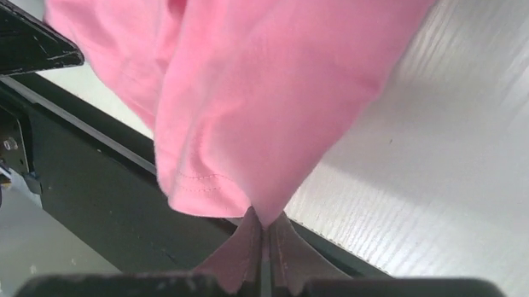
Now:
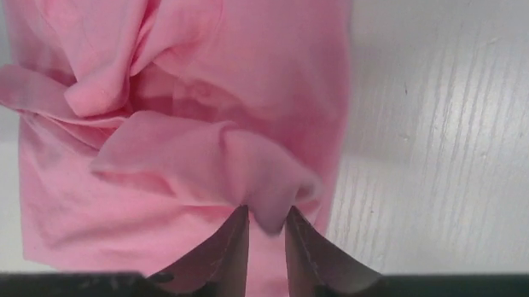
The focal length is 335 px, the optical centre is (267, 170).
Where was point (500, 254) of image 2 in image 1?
out of view
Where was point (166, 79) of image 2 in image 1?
out of view
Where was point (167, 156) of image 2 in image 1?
out of view
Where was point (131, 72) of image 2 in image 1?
out of view
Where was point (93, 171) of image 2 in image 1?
out of view
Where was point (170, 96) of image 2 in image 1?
out of view
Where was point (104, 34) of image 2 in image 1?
out of view
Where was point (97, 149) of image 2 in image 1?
out of view
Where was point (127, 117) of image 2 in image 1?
out of view
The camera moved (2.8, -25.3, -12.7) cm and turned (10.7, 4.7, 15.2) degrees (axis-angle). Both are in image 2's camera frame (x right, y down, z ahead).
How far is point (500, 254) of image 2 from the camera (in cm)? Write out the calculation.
Match in image 1: out of view, so can't triangulate
Depth by eye ≈ 19.2 cm
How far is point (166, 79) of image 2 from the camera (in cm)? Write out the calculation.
Match in image 1: out of view, so can't triangulate
Depth by eye ≈ 20.1 cm
